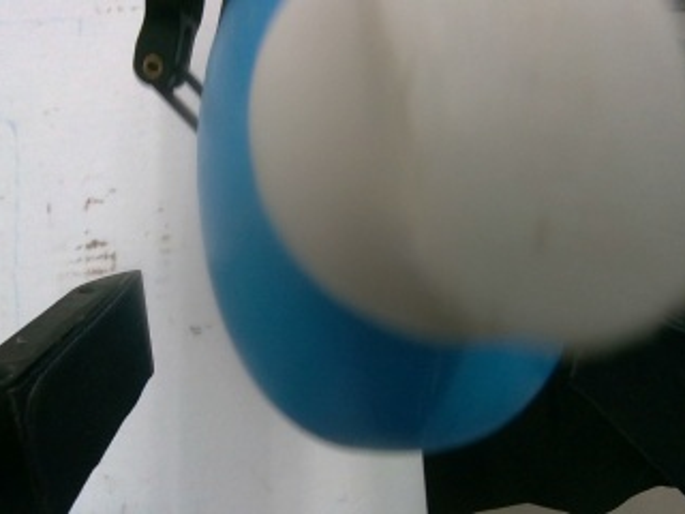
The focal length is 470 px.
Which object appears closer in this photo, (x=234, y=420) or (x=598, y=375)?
(x=598, y=375)

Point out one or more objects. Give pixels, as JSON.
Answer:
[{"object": "blue shoulder", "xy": [287, 322]}]

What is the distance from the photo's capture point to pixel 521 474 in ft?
1.450

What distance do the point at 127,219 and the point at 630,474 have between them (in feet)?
1.625

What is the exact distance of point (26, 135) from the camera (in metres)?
0.353

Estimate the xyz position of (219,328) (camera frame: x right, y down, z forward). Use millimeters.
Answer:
(-94, 54, 347)

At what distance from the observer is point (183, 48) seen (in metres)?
0.120

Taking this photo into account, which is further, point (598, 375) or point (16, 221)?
point (16, 221)

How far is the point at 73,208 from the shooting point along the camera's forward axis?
0.349 meters

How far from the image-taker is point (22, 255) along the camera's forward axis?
341mm

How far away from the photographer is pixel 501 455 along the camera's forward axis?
0.445 metres

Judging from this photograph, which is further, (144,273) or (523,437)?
(523,437)

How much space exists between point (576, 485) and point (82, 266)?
46.9 cm

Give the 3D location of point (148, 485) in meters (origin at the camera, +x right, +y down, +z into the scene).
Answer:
(-0.142, 0.167, 0.329)

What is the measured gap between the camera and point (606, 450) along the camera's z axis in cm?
43.5

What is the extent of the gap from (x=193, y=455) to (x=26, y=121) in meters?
0.293

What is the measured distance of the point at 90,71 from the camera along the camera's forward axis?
14.29 inches

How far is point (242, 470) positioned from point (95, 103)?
1.009 ft
